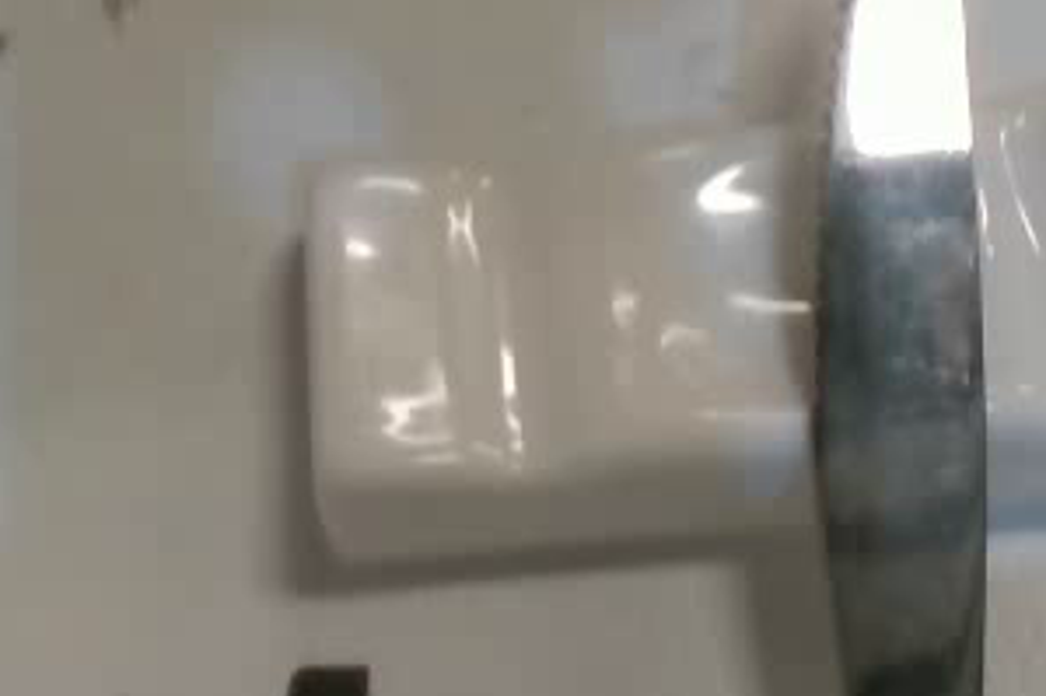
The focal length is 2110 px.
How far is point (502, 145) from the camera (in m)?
0.255
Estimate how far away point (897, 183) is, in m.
0.228
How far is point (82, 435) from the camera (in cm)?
24.4
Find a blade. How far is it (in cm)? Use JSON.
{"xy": [900, 229], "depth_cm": 22.6}
